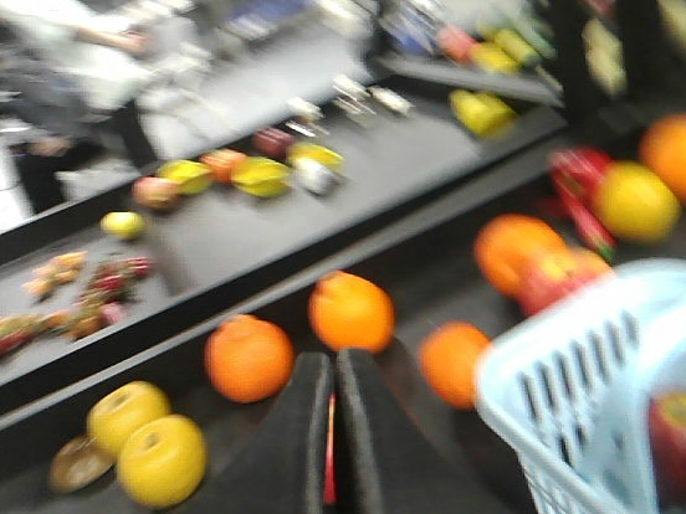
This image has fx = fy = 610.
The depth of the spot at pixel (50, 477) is 727 mm.
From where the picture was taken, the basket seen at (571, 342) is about 472 mm away.
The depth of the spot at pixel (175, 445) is 616 mm.
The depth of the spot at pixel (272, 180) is 1302 mm.
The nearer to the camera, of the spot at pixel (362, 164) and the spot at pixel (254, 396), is the spot at pixel (254, 396).
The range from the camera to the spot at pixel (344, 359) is 114 mm.
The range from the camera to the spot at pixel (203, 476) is 661 mm.
